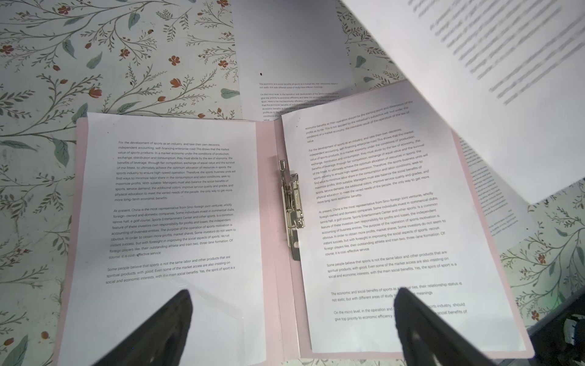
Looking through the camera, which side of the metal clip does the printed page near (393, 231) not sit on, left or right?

left

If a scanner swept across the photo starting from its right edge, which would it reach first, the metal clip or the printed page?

the printed page

